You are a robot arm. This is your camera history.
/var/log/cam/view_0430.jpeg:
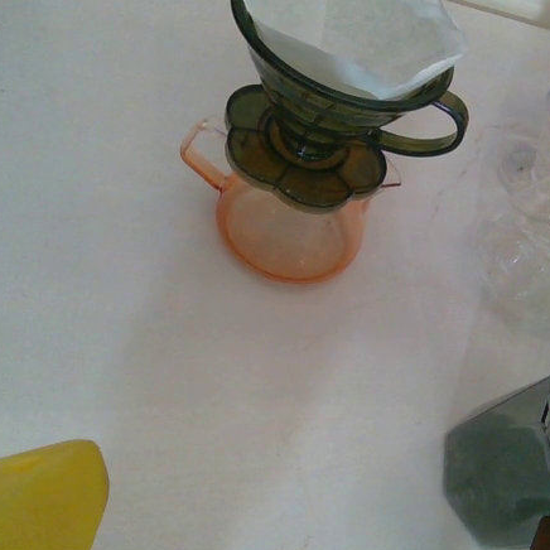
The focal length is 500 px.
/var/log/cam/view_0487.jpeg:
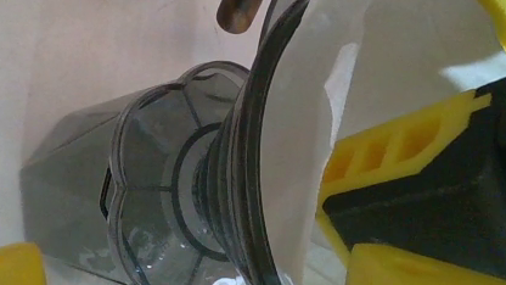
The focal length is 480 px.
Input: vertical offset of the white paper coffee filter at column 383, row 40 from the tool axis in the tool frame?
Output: 3.2 centimetres up
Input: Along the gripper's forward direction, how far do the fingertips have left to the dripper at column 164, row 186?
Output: 6.3 centimetres
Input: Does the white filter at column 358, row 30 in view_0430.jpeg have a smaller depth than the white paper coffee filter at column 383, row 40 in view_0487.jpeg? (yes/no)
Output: No
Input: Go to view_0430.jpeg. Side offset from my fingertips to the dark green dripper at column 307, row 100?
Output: 2.0 centimetres left
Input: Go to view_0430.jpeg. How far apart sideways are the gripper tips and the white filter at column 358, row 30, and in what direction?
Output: 0.3 centimetres right
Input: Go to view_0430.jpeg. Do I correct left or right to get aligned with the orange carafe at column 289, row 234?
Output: Left
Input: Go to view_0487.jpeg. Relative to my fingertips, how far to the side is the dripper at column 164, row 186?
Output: 1.0 centimetres left
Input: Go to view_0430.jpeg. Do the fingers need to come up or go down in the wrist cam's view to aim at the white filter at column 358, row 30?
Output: Up
